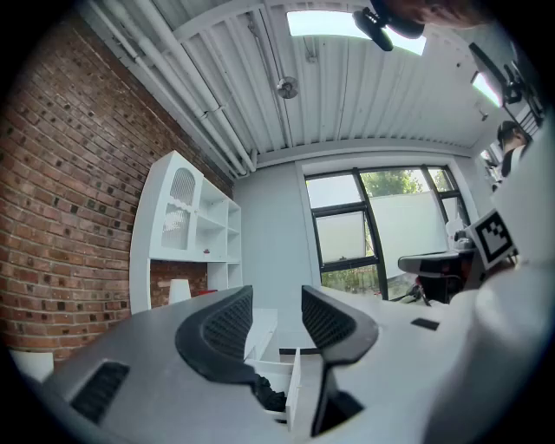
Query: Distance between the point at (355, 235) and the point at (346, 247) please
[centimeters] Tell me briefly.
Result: About 27 cm.
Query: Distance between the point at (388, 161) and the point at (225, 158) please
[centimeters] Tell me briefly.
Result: About 282 cm.
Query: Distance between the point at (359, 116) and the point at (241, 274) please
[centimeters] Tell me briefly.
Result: About 268 cm.
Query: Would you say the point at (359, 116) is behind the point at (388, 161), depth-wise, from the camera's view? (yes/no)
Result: No
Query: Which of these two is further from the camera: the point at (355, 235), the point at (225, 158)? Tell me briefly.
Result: The point at (355, 235), it's more distant.
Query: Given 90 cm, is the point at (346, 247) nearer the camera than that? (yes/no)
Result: No
